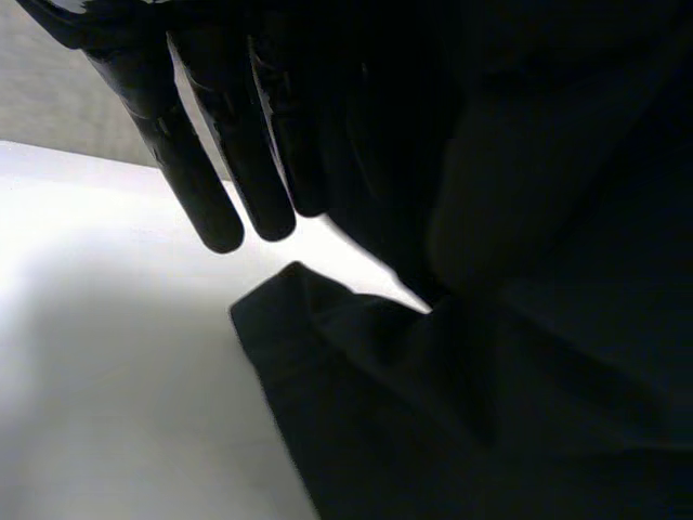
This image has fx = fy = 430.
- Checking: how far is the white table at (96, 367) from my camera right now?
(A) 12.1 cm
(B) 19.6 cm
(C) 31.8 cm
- B
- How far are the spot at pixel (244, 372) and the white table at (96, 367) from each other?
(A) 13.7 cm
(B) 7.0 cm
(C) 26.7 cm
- B
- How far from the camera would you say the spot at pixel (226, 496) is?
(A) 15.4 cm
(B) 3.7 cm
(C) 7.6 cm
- A
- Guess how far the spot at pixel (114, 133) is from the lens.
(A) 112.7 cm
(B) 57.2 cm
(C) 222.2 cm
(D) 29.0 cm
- B
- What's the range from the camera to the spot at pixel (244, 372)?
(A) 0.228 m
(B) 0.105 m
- A
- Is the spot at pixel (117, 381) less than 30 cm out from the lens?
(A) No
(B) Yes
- B
